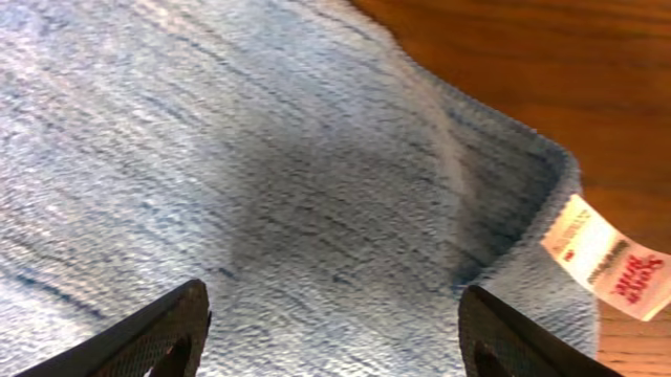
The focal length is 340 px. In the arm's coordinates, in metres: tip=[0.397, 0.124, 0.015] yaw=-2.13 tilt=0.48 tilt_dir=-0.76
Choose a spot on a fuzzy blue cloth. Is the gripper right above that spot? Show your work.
Fuzzy blue cloth: at (241, 152)
Going straight down, the gripper lands at: (325, 288)
Offset right in the image ≈ -0.030 m
Offset up in the image ≈ 0.047 m
Image right, in the arm's axes = (cos(yaw), sin(yaw)) = (cos(-2.13), sin(-2.13)) = (-0.531, -0.848)
Image up, in the arm's axes = (-sin(yaw), cos(yaw)) = (0.848, -0.531)
Move = offset right × image right + offset up × image up = -0.030 × (-0.531, -0.848) + 0.047 × (0.848, -0.531) = (0.056, 0.000) m
Goal = tip + move = (0.397, 0.124) + (0.056, 0.000) = (0.453, 0.124) m
Length of the move = √(0.056² + 0.000²) = 0.056 m
Lined up (within 0.02 m)? 0.056 ≥ 0.02, so no
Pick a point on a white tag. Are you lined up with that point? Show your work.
White tag: at (615, 267)
Going straight down, the gripper lands at: (325, 288)
Offset right in the image ≈ 0.111 m
Offset up in the image ≈ 0.006 m
Image right, in the arm's axes = (cos(yaw), sin(yaw)) = (cos(-2.13), sin(-2.13)) = (-0.531, -0.848)
Image up, in the arm's axes = (-sin(yaw), cos(yaw)) = (0.848, -0.531)
Move = offset right × image right + offset up × image up = 0.111 × (-0.531, -0.848) + 0.006 × (0.848, -0.531) = (-0.054, -0.097) m
Goal = tip + move = (0.397, 0.124) + (-0.054, -0.097) = (0.343, 0.027) m
Length of the move = √((-0.054)² + (-0.097)²) = 0.111 m
Lined up (within 0.02 m)? 0.111 ≥ 0.02, so no
